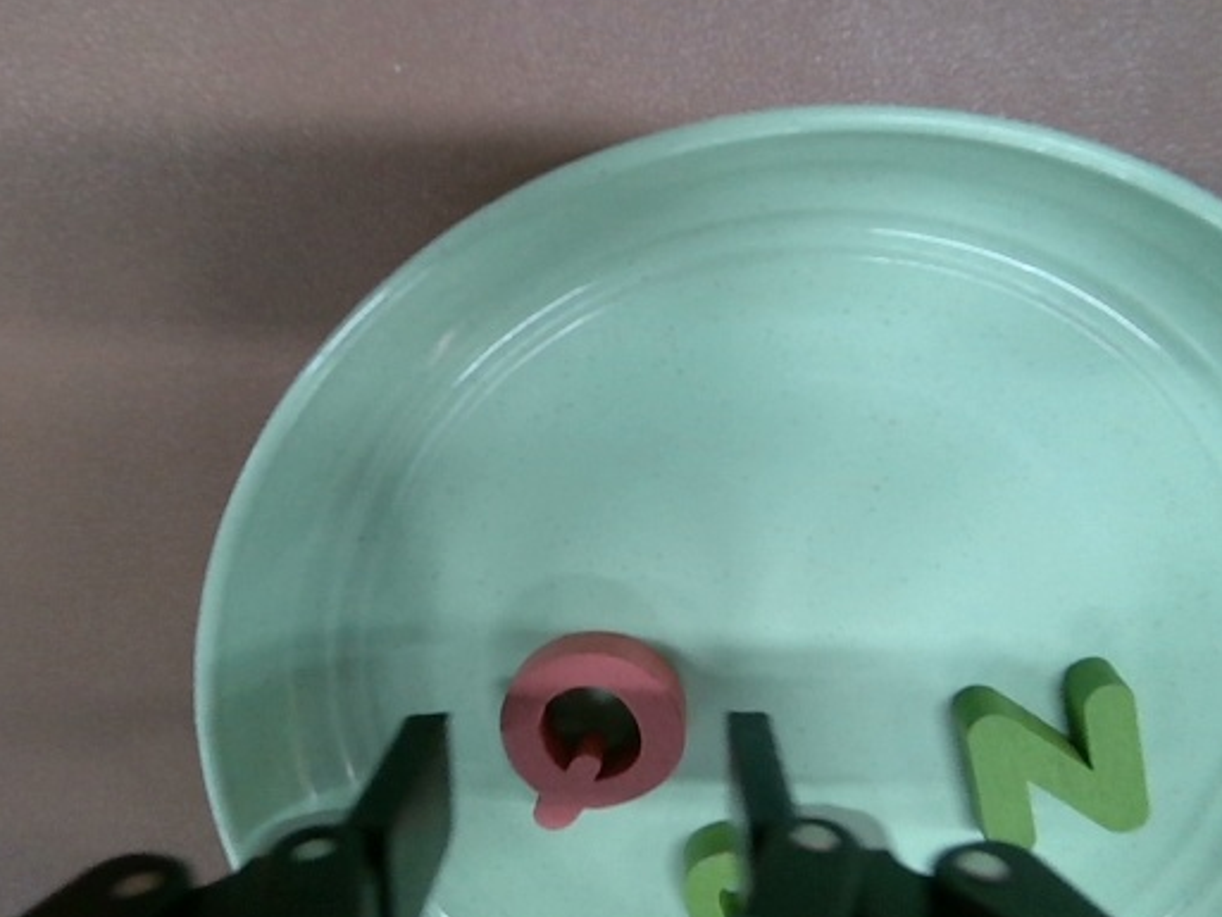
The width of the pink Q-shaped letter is 3.3 centimeters.
